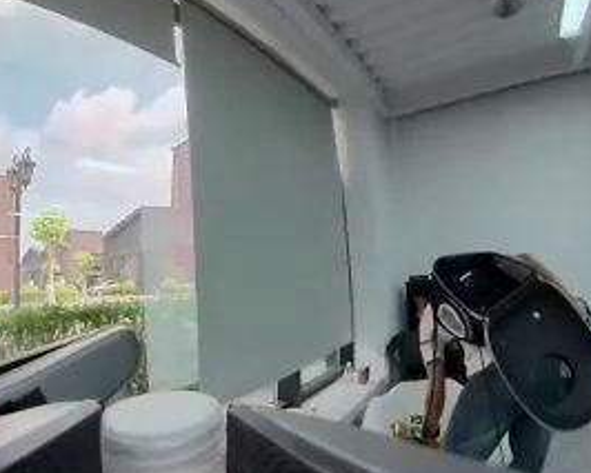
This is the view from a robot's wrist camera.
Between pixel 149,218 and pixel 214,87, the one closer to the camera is pixel 149,218.
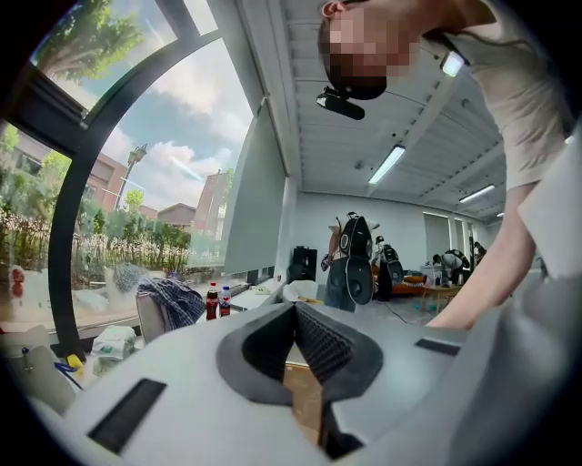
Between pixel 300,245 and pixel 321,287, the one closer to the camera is pixel 321,287.
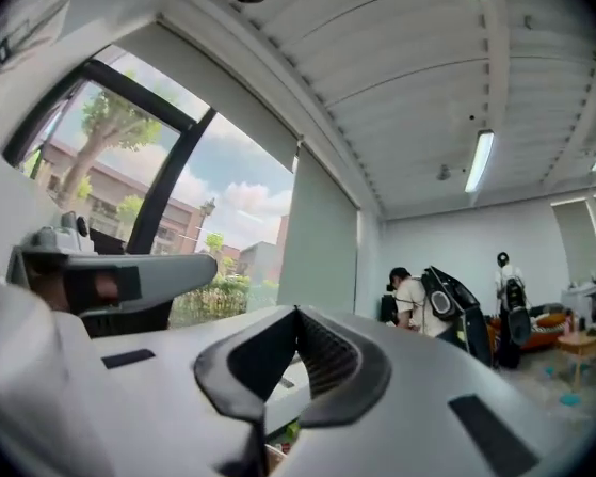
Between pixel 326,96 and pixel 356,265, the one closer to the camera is pixel 326,96.
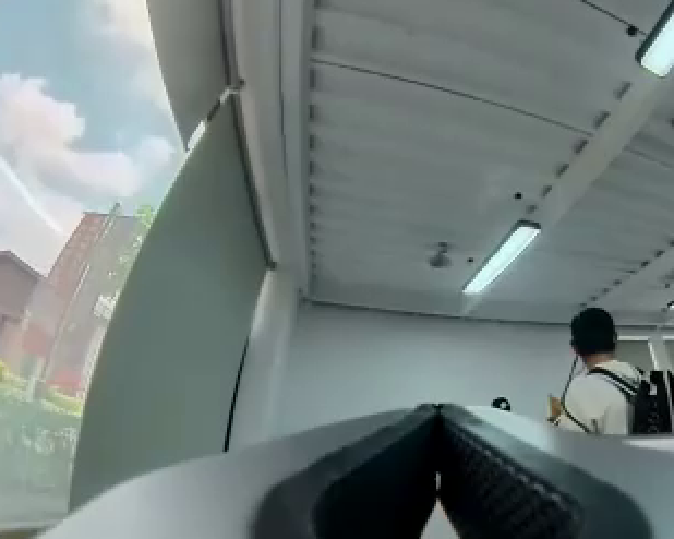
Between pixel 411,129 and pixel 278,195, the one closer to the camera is pixel 411,129.
